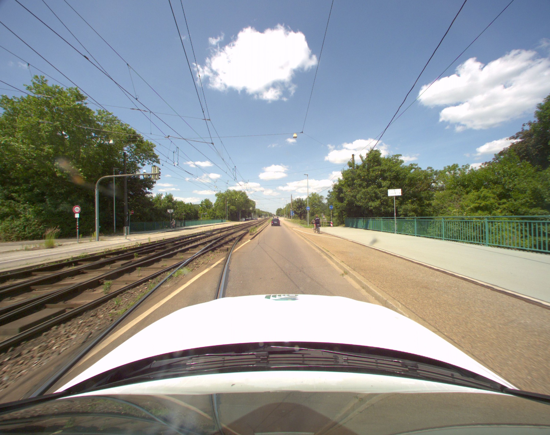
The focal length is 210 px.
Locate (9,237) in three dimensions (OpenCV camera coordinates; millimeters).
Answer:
(-29301, 2244, 22353)

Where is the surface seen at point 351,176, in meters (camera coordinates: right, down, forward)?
(8.32, -4.53, 23.72)

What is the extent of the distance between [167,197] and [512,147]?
166ft

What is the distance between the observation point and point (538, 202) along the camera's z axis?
52.3 feet

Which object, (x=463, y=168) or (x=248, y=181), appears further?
(x=463, y=168)

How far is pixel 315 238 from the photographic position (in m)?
13.7

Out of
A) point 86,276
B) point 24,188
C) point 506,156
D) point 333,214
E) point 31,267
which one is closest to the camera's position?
point 86,276

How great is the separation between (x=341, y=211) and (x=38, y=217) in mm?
38618

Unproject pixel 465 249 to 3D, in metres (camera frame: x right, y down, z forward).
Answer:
(7.72, 1.35, 8.53)

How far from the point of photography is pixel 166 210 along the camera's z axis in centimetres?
3994

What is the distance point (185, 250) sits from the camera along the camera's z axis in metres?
10.7

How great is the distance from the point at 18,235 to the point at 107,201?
8.88 m

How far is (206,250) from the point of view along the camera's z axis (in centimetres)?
976

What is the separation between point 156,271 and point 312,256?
5282 mm

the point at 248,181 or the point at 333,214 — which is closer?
the point at 248,181

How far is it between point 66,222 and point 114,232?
16.0 feet

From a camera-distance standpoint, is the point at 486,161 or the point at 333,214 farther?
the point at 333,214

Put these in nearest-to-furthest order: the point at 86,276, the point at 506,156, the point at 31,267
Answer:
the point at 86,276
the point at 31,267
the point at 506,156

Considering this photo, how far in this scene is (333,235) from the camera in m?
17.4

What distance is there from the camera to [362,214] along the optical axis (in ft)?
87.1

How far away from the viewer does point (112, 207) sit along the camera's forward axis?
32397mm

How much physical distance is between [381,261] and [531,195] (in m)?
16.6

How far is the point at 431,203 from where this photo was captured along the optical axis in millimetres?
22491
